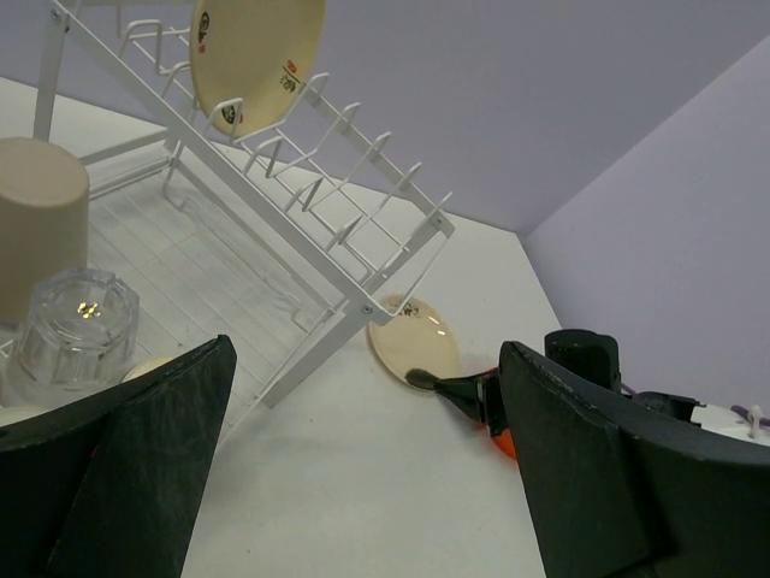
[request] lateral delta fingertips to the beige cup at (43, 181)
[reply] 21.9 cm to the left
[request] In this picture, how far from the camera is the beige cup at (43, 181)?
[reply] 30.6 cm
